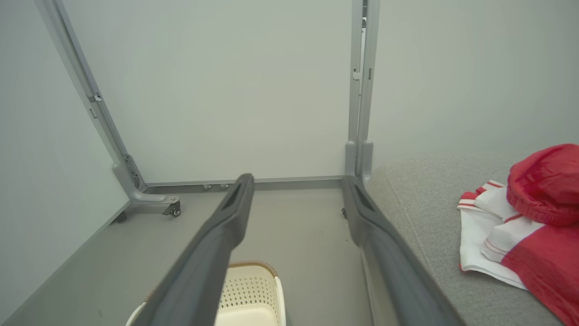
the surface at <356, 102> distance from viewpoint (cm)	79.8
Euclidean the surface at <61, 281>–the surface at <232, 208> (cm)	104.2
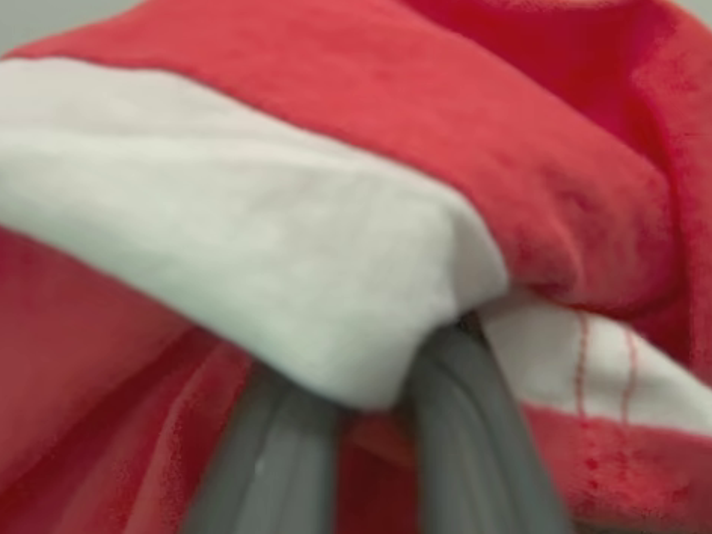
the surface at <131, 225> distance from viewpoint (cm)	7.5
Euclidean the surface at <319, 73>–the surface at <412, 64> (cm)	1.2
